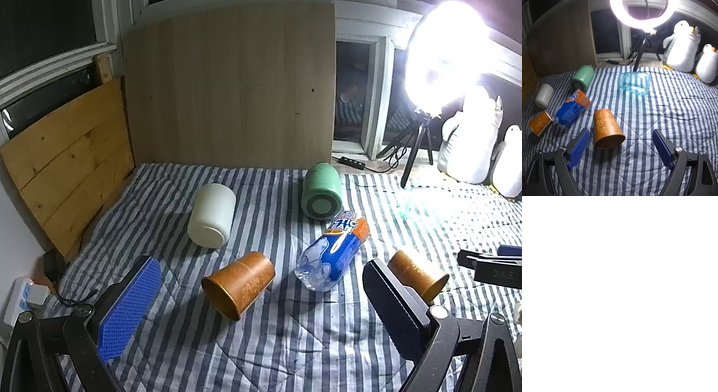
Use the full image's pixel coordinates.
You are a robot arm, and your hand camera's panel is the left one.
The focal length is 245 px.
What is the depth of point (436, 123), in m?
0.566
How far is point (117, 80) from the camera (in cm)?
55.2
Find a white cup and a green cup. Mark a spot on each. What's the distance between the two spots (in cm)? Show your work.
White cup: pixel (211, 215), depth ≈ 38.9 cm
Green cup: pixel (321, 191), depth ≈ 41.9 cm
Gap in the image plane ≈ 18.9 cm
Depth gap = 41.9 − 38.9 = 3.0 cm
Distance = √(gap in the image plane² + depth gap²) = √(18.9² + 3.0²) = 19.1 cm
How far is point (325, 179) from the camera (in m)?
0.443
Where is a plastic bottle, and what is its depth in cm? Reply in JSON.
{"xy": [335, 253], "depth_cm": 31.4}
